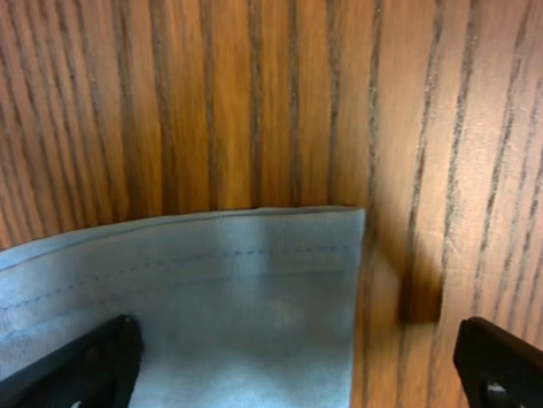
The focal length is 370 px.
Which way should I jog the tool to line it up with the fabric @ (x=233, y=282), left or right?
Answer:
Left!
